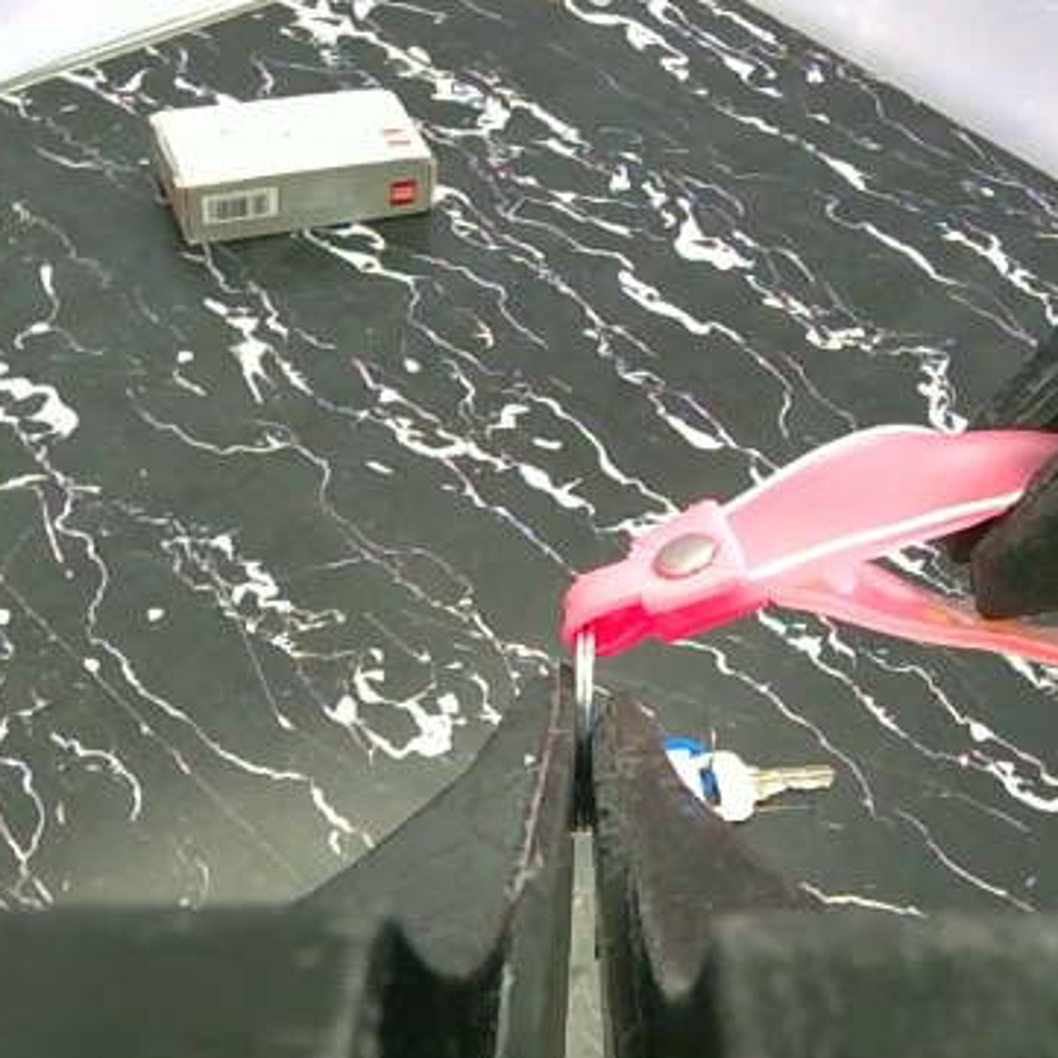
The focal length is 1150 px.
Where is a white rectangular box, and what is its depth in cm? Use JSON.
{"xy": [315, 159], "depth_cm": 50.0}
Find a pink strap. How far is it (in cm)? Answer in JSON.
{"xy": [798, 540], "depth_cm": 13.1}
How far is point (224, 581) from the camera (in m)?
0.399
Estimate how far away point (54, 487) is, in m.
0.409
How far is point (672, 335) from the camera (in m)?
0.524
